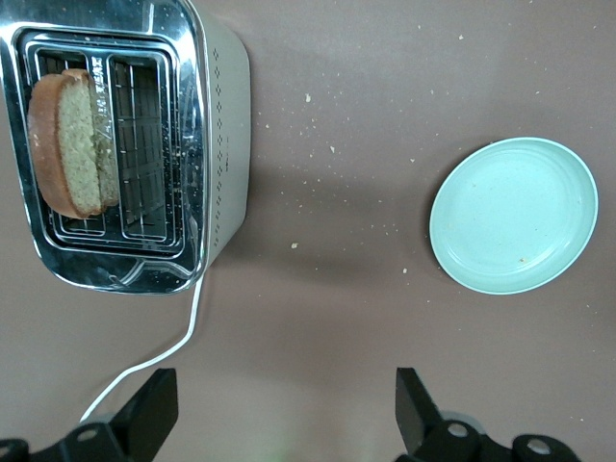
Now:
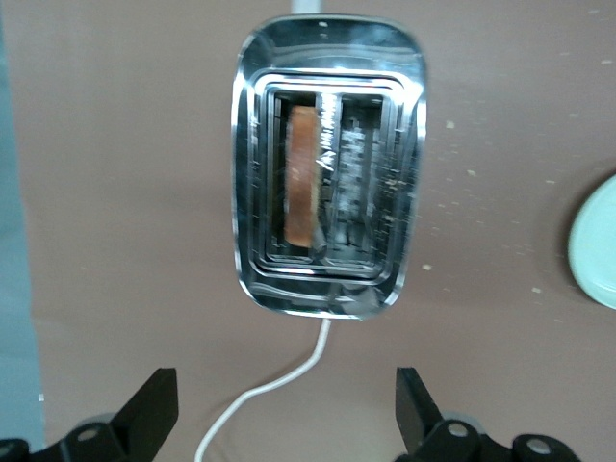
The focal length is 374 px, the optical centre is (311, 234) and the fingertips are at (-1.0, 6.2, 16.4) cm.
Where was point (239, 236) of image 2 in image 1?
[28, 207]
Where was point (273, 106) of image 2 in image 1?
[44, 67]
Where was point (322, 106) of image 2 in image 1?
[94, 69]
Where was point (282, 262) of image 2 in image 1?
[77, 235]
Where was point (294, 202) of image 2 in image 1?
[39, 170]
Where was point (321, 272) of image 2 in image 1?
[118, 247]
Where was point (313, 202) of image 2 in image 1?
[67, 170]
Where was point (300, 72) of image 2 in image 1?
[63, 30]
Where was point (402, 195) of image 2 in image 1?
[188, 167]
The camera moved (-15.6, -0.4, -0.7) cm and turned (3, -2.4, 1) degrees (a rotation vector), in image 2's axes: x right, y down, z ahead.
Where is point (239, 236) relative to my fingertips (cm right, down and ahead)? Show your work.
Same point in image 1: (28, 207)
Lens distortion: small
Without the rotation = (28, 207) rotated by (-3, 2.4, -1) degrees = (52, 232)
Parallax in x = 52 − 239 = -187 px
Pixels from centre = 52 − 311 = -259 px
Depth = (focal length × move right − pixels from centre × move ahead) ÷ parallax = (374 × (-15.6) − (-259) × (-0.7)) ÷ (-187) = (-5834.4 − 181.3) ÷ (-187) = -6015.7 ÷ (-187) = 32.2 cm
Right of the camera = (x − centre x) × depth ÷ focal length = (239 − 311) × 32.2 ÷ 374 = -6.2 cm
Down from the camera = (y − centre y) × depth ÷ focal length = (236 − 234) × 32.2 ÷ 374 = 0.2 cm
Offset = (right, down, depth) − fingertips = (-6.2, 0.2, 32.2) − (-1.0, 6.2, 16.4) = (-5.2, -6.0, 15.8) cm
If I closed now, would that point be between the fingertips? no
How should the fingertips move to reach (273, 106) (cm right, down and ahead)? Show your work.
Same point in image 1: (44, 67)
Lens distortion: small
Without the rotation = (44, 67) rotated by (-3, 2.4, -1) degrees = (70, 99)
Parallax in x = 70 − 273 = -203 px
Pixels from centre = 70 − 311 = -241 px
Depth = (focal length × move right − pixels from centre × move ahead) ÷ parallax = (374 × (-15.6) − (-241) × (-0.7)) ÷ (-203) = (-5834.4 − 168.7) ÷ (-203) = -6003.1 ÷ (-203) = 29.6 cm
Right of the camera = (x − centre x) × depth ÷ focal length = (273 − 311) × 29.6 ÷ 374 = -3.0 cm
Down from the camera = (y − centre y) × depth ÷ focal length = (106 − 234) × 29.6 ÷ 374 = -10.1 cm
Offset = (right, down, depth) − fingertips = (-3.0, -10.1, 29.6) − (-1.0, 6.2, 16.4) = (-2.0, -16.3, 13.2) cm
If I closed now, would that point be between the fingertips? no
